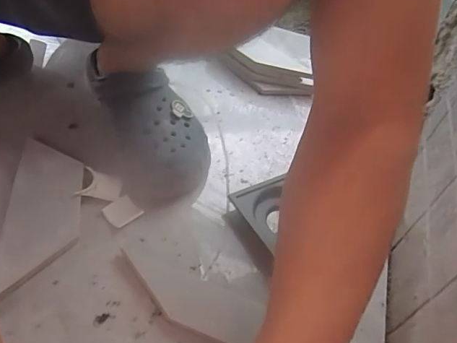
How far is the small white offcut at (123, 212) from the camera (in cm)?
45.4
